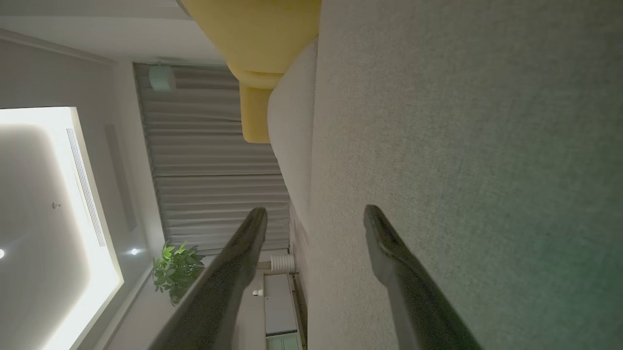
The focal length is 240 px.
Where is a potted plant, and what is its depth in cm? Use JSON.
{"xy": [178, 266], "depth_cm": 319.1}
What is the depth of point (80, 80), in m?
2.522
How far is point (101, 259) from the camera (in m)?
2.981
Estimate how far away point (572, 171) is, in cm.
7.2
